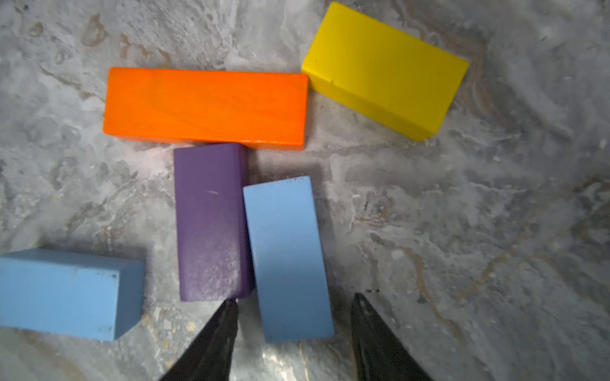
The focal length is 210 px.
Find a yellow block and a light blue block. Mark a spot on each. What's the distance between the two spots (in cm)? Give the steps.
Yellow block: pixel (383, 69), depth ≈ 8.7 cm
Light blue block: pixel (287, 257), depth ≈ 8.5 cm
Gap across the image ≈ 8.1 cm
Depth gap = 8.7 - 8.5 = 0.2 cm
Straight-line distance = √(gap across the image² + depth gap²) = √(8.1² + 0.2²) = 8.1 cm
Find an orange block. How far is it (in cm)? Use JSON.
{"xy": [205, 107], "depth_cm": 9.1}
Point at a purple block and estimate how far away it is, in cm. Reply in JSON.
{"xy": [211, 220], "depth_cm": 8.8}
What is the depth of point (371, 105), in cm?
8.8
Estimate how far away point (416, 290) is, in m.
0.094
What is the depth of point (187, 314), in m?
0.101
